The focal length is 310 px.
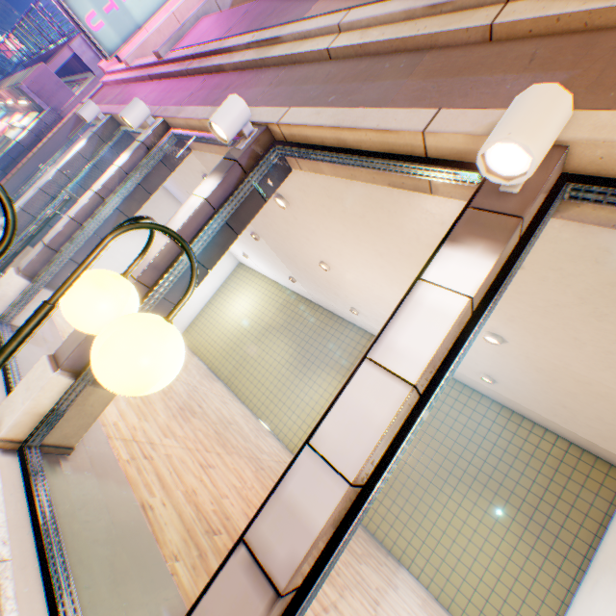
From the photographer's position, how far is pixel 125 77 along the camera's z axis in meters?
7.58

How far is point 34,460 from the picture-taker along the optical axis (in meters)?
2.92

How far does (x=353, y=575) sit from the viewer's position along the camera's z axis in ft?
16.9

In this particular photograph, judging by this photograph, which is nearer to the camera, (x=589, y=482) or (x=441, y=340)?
(x=441, y=340)

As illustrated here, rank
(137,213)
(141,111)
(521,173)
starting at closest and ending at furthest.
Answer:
1. (521,173)
2. (141,111)
3. (137,213)

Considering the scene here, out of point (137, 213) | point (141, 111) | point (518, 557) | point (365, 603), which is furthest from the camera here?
point (137, 213)

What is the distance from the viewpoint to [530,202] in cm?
175

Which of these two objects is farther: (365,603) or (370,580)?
(370,580)

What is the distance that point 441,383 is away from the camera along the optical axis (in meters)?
1.69

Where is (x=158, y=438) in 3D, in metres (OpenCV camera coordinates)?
(-2.40, 2.09, 4.94)

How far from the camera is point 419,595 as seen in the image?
20.0 ft

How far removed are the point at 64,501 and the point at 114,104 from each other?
328 inches

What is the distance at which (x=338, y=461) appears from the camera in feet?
5.09

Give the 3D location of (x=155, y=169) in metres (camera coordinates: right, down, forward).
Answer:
(-2.72, -2.46, 5.49)

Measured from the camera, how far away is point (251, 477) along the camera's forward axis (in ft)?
19.3

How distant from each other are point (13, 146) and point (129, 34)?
6885 mm

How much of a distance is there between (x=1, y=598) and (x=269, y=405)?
8.51m

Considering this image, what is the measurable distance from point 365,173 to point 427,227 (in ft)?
3.23

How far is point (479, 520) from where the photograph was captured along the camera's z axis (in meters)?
6.80

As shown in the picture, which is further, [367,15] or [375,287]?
[375,287]

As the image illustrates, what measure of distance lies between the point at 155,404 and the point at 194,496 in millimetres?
2354

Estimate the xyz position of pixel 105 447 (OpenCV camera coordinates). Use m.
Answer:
(-2.57, 1.76, 3.90)

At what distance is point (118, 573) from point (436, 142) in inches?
171
